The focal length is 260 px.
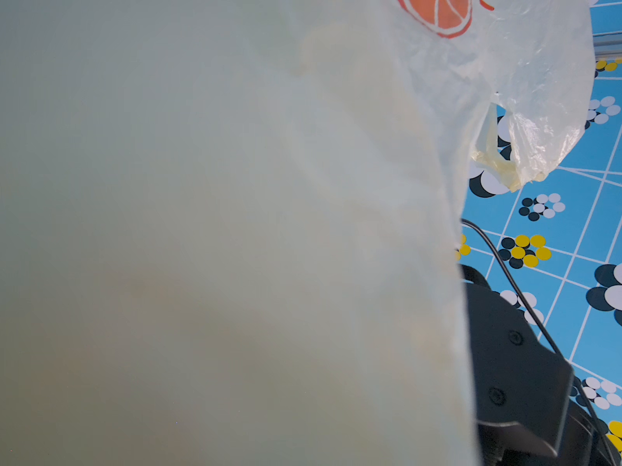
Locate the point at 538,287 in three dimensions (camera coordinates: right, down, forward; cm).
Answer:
(53.6, 12.0, 63.3)

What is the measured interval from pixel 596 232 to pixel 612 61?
355 mm

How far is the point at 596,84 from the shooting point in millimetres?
578

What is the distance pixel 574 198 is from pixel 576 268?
0.482 feet

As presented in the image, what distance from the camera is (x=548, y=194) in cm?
62.5

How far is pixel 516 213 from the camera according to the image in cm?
66.0

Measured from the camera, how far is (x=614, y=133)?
56.2 cm

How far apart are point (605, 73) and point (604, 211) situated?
29.0cm

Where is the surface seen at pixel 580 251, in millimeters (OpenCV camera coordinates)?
(597, 37, 590)

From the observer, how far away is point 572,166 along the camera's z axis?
601 mm

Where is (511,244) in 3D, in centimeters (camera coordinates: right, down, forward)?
(50.2, 2.5, 66.5)

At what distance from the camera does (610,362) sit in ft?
1.850

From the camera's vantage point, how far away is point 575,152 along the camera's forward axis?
59.8 cm

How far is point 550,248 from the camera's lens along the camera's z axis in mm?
622

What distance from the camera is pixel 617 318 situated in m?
0.557
